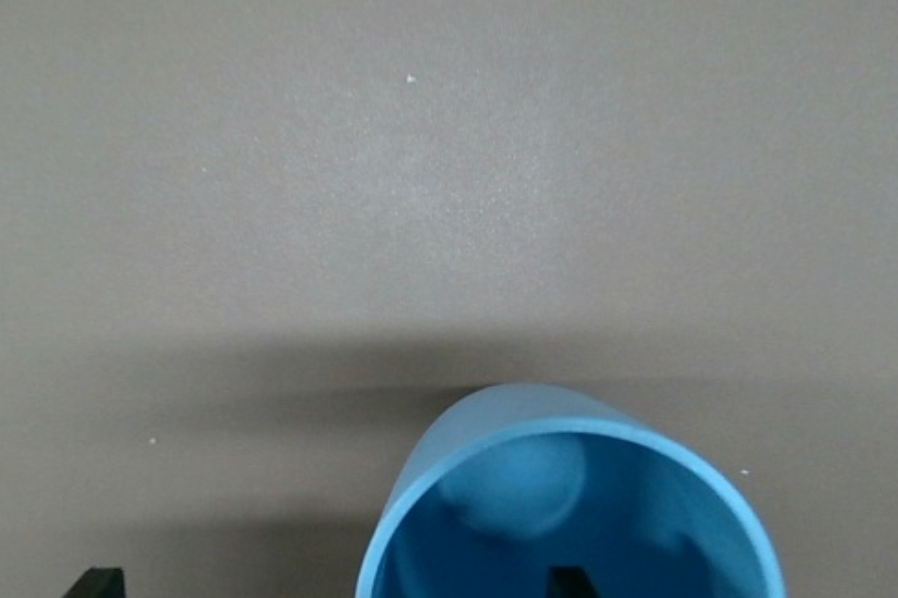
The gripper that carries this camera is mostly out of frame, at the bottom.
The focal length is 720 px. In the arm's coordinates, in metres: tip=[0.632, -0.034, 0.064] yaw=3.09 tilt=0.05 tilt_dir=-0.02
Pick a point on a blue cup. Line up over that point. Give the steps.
Blue cup: at (530, 479)
Going straight down, the gripper lands at: (363, 479)
Offset right in the image ≈ 0.056 m
Offset up in the image ≈ 0.000 m
Image right, in the arm's axes = (cos(yaw), sin(yaw)) = (cos(3.09), sin(3.09)) = (-0.999, 0.052)
Image up, in the arm's axes = (-sin(yaw), cos(yaw)) = (-0.052, -0.999)
Move = offset right * image right + offset up * image up = 0.056 * (-0.999, 0.052) + 0.000 * (-0.052, -0.999) = (-0.056, 0.003) m
Target = tip + move = (0.632, -0.034) + (-0.056, 0.003) = (0.576, -0.031) m
Length of the move = sqrt((-0.056)^2 + 0.003^2) = 0.056 m
Lined up to begin with (within 0.02 m)? 0.056 >= 0.02, so no
